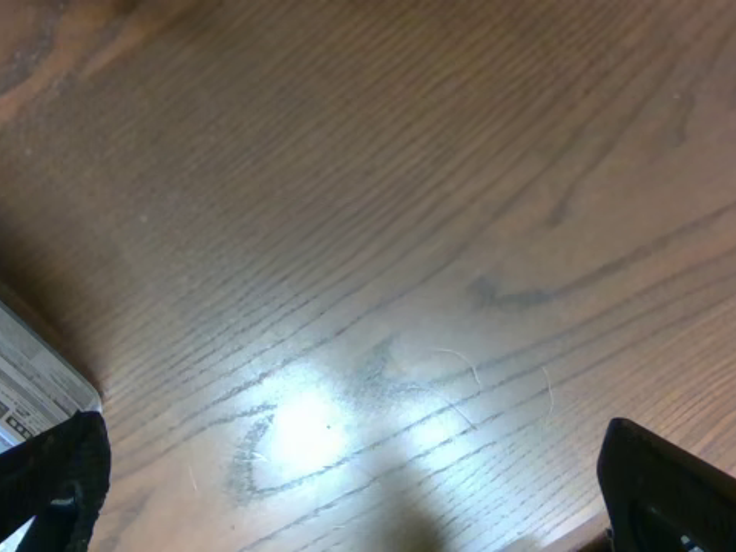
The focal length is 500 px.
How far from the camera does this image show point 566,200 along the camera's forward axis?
251 mm

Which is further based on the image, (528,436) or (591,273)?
(528,436)

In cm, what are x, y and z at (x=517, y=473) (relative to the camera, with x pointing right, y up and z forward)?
(8.7, -11.5, 29.3)

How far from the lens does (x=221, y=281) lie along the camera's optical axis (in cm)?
24.1

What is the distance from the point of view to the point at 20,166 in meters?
0.22

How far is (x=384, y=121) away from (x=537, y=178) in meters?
0.08

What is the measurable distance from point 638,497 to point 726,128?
241mm

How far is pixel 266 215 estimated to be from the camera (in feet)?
0.77

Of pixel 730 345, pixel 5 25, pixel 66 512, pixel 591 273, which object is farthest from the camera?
pixel 730 345

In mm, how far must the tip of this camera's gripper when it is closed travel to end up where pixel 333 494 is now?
209

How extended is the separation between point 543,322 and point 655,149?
0.10 m

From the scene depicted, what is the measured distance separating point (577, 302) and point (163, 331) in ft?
0.70

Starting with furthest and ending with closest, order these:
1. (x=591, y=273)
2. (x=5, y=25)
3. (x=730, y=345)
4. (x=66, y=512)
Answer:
1. (x=730, y=345)
2. (x=591, y=273)
3. (x=5, y=25)
4. (x=66, y=512)

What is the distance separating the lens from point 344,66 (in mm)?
222

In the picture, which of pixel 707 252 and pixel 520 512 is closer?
pixel 707 252

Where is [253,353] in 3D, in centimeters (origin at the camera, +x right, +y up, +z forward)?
(-5.9, -4.0, 25.3)

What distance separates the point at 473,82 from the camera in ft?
0.76

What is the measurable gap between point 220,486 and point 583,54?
0.29 metres

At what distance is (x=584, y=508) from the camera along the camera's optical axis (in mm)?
307

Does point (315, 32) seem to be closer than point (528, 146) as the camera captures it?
Yes

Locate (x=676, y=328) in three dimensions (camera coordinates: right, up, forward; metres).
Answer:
(0.171, -0.029, 0.279)

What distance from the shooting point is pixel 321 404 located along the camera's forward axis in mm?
266

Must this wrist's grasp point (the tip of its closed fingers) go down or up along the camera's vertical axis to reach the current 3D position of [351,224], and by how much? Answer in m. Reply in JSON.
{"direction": "up", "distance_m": 0.059}

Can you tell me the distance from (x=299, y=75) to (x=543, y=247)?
146 mm

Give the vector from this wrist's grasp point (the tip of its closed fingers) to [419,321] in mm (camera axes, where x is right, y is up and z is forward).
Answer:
(30, 11, 165)

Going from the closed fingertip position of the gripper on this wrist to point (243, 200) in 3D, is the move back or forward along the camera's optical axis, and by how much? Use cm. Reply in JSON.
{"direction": "forward", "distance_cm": 13.7}

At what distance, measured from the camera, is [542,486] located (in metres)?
0.30
